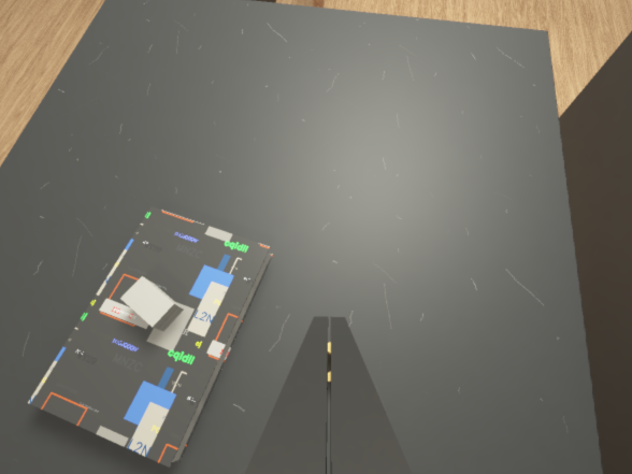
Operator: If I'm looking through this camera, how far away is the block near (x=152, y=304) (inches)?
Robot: Roughly 12.3 in.
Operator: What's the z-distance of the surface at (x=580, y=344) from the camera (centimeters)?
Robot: Depth: 33.1 cm.
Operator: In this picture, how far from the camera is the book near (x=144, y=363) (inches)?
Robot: I'd estimate 12.4 in.
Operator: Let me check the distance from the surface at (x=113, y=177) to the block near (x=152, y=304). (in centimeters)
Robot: That's roughly 19.1 cm.
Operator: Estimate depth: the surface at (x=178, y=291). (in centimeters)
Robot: I'd say 34.1 cm.
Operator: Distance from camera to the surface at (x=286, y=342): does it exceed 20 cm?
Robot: yes
